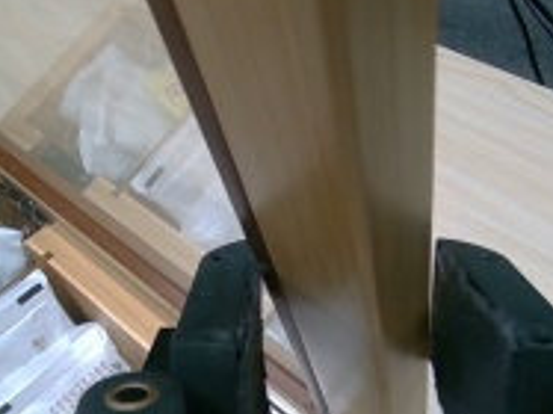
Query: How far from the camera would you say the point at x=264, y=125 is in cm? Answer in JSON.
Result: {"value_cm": 7.1}
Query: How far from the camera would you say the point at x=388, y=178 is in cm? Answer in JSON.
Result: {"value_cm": 7.1}
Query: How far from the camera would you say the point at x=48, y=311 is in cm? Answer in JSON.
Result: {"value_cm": 23.4}
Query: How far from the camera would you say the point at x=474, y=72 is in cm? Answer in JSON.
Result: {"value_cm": 41.5}
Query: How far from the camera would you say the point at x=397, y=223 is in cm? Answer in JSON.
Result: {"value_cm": 7.7}
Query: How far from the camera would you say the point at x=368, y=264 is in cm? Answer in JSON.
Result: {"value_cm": 7.7}
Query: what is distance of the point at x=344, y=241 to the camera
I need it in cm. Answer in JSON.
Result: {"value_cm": 7.6}
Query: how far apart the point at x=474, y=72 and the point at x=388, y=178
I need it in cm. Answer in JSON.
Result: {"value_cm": 37.2}
